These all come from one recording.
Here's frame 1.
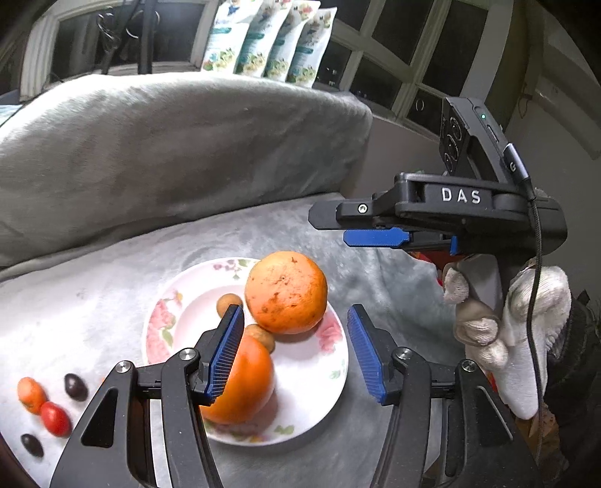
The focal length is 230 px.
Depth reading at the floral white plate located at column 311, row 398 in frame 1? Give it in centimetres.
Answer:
16.2 cm
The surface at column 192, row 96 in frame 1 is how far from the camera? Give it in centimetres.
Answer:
18.5 cm
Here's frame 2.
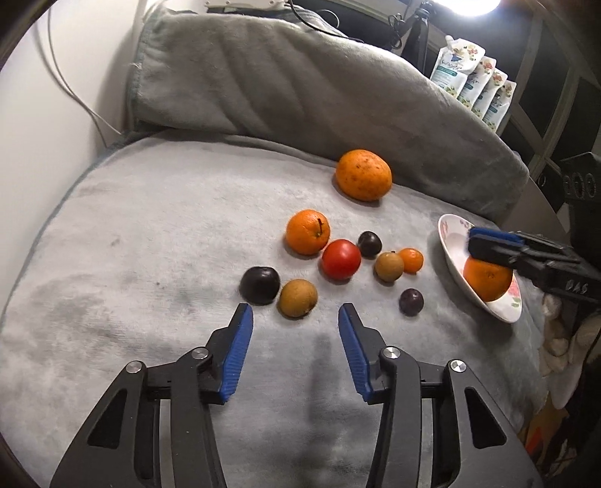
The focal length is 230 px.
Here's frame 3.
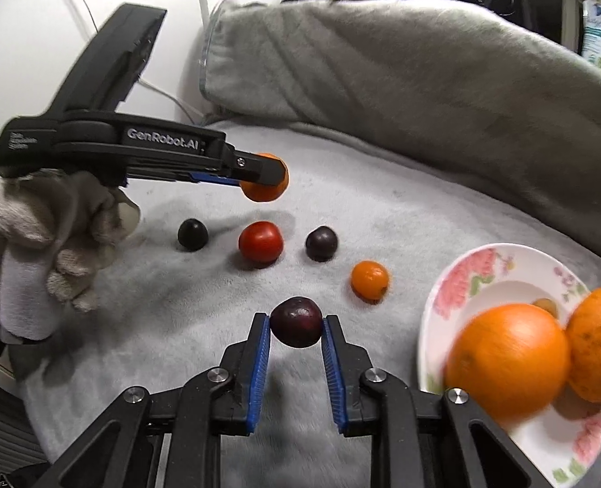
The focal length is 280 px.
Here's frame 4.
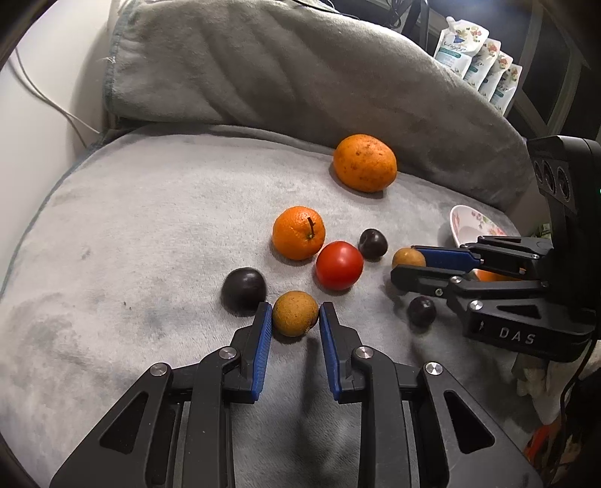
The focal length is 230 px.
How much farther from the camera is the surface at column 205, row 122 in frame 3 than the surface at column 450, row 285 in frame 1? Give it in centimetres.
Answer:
27.8 cm
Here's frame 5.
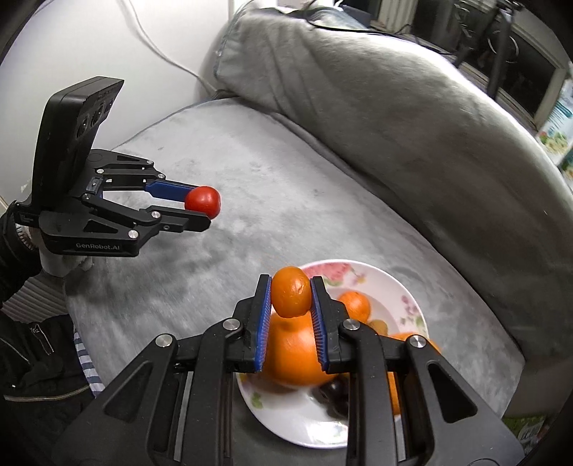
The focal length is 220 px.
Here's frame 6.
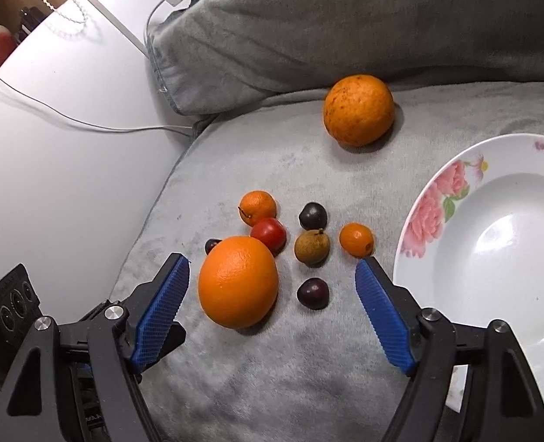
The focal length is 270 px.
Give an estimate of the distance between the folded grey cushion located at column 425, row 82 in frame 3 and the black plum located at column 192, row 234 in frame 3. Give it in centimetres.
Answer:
26.3 cm
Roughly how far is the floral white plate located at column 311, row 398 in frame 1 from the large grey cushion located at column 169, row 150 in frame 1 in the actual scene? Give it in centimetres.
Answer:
27.8 cm
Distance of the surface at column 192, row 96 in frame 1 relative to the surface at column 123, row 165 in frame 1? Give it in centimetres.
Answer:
10.2 cm
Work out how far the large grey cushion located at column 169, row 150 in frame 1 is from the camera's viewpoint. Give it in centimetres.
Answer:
20.6 cm
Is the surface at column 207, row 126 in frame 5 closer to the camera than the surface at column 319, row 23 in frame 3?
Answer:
no
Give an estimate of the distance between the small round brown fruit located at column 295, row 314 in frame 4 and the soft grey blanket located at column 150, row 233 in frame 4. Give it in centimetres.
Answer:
11.7 cm
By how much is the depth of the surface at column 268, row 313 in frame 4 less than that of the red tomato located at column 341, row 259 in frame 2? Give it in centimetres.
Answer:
5.9 cm
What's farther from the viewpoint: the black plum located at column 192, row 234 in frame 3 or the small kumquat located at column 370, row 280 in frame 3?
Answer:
the black plum
